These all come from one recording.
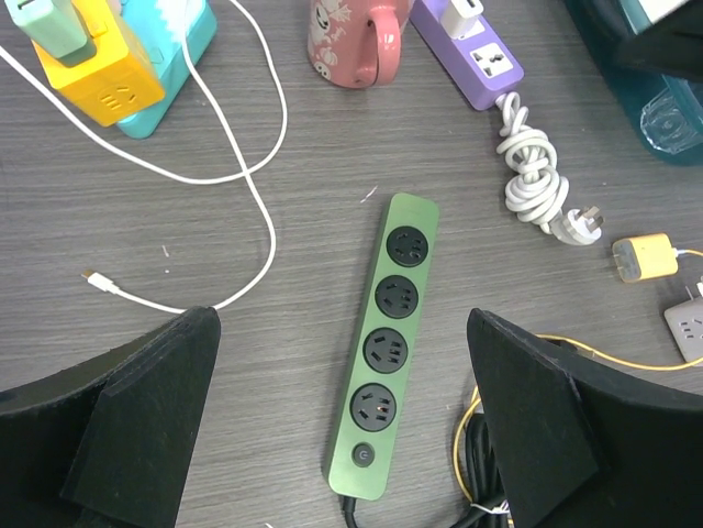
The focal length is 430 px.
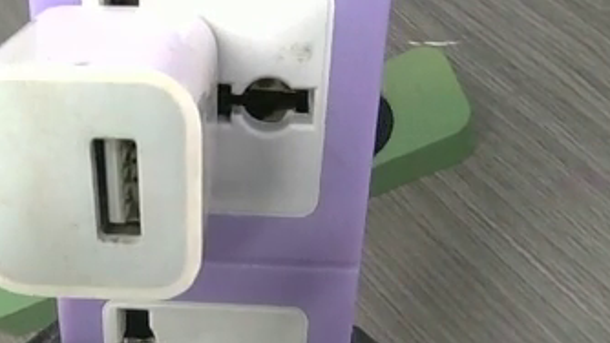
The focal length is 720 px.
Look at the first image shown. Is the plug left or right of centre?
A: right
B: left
A

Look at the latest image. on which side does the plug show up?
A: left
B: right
A

